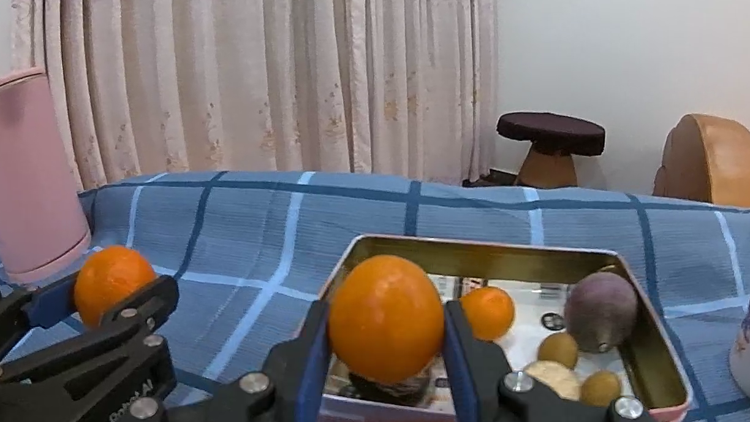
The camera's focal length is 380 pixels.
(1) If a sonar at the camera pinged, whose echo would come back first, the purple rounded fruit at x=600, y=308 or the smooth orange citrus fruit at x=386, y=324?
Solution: the smooth orange citrus fruit
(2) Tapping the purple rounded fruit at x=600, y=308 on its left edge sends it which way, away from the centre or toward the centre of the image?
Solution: away from the centre
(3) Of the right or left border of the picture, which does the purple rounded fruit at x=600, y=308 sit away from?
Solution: left
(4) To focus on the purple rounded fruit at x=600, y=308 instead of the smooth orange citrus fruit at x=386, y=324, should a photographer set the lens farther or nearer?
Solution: farther
